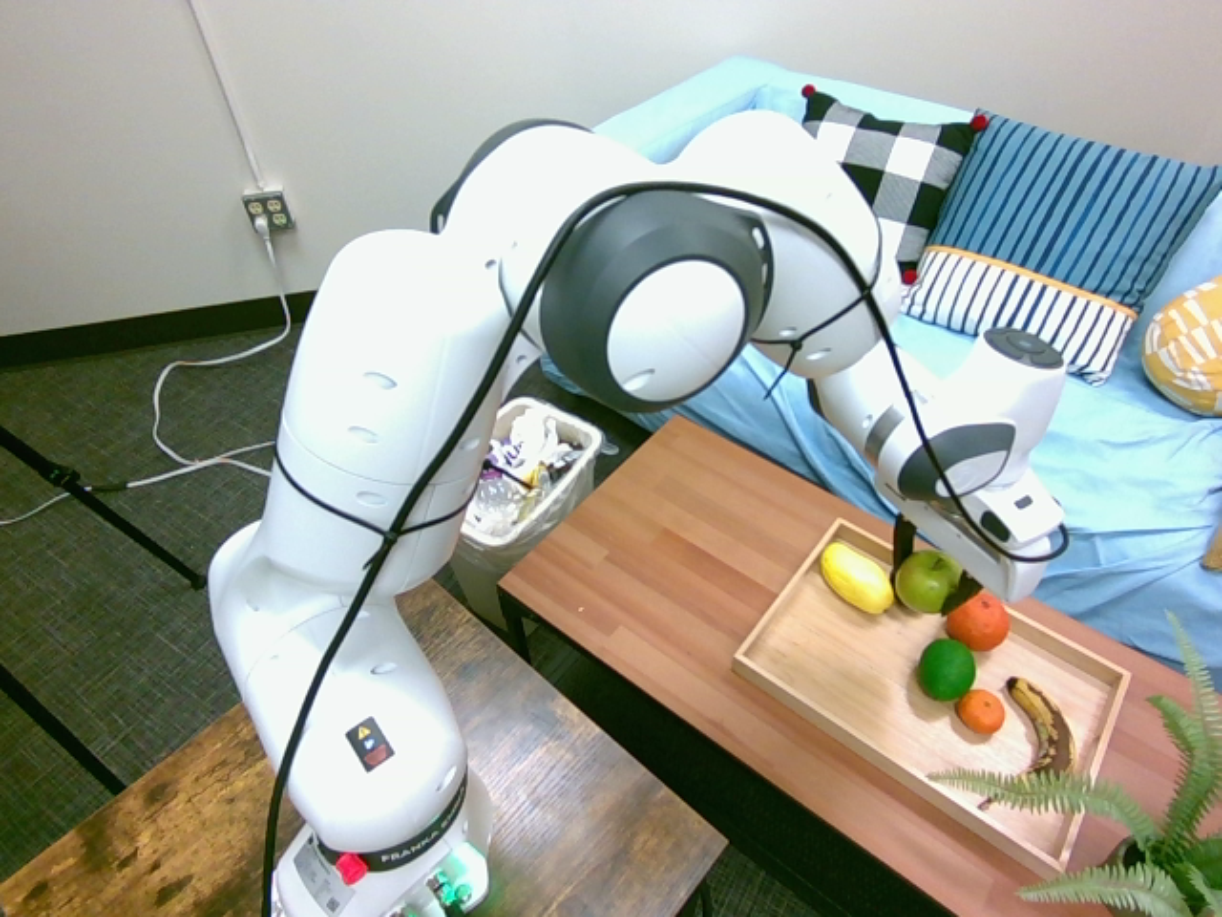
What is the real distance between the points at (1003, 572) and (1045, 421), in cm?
16.2
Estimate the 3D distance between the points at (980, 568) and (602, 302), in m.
0.596
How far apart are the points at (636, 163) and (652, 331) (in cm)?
9.9
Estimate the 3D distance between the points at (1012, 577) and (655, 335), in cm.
55.0
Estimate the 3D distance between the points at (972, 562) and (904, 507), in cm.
9.5
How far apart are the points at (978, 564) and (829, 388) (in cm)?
24.7
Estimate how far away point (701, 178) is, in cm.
40.3
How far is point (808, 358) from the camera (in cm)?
48.1
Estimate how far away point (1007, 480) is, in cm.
69.2
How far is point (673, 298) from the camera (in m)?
0.330
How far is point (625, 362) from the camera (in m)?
0.343
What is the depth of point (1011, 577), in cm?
71.8
